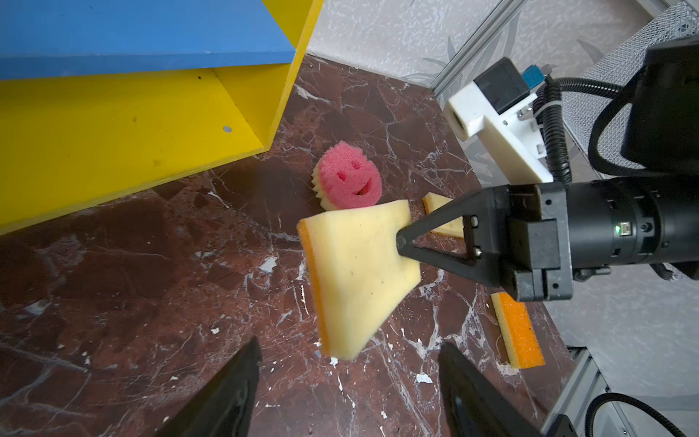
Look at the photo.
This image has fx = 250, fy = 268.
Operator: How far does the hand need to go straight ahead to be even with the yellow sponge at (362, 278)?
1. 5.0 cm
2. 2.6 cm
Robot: 1
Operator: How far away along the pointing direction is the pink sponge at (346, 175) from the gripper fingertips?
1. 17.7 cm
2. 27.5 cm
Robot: 2
